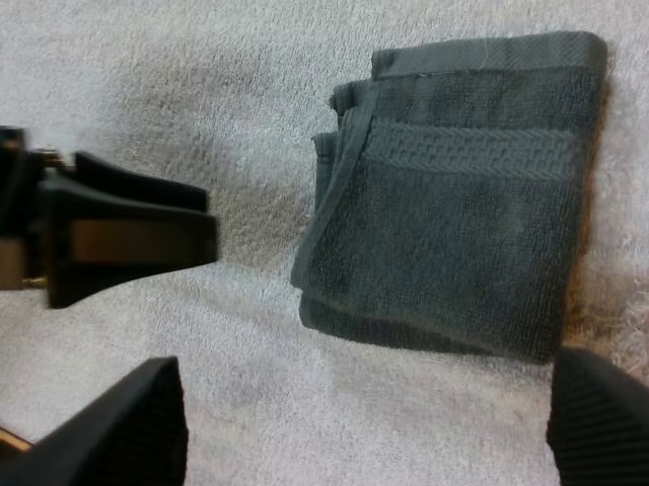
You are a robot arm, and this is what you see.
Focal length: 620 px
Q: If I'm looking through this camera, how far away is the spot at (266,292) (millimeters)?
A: About 400 millimeters.
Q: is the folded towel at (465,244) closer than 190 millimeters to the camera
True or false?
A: False.
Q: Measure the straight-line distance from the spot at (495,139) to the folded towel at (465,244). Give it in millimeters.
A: About 57 millimeters.
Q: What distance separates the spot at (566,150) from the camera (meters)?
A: About 0.30 meters.
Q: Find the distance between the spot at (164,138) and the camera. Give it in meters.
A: About 0.46 meters.
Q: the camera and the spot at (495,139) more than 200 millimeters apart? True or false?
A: True.
